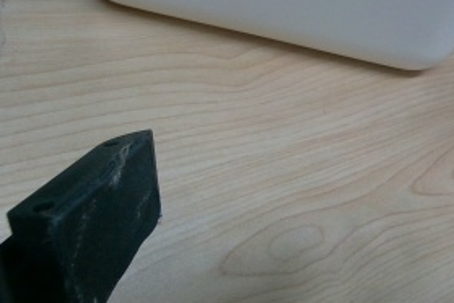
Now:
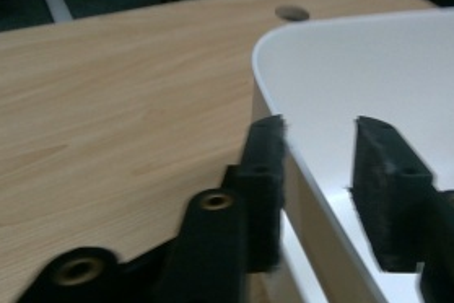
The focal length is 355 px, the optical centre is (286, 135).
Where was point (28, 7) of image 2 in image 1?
out of view
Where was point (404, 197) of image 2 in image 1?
on the gripper
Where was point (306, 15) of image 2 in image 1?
out of view
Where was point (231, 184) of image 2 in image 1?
on the gripper
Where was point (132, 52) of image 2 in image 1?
out of view
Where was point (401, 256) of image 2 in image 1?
on the gripper
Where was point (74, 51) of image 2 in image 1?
out of view
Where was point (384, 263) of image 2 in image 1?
on the gripper
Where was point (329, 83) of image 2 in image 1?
out of view
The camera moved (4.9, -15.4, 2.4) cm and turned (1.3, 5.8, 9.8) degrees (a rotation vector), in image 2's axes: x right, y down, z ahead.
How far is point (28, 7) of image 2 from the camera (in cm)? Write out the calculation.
In image 1: out of view, so can't triangulate
Depth ~ 150.8 cm
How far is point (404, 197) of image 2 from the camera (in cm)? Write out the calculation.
In image 1: it moves with the camera, so can't triangulate
Depth ~ 7.7 cm
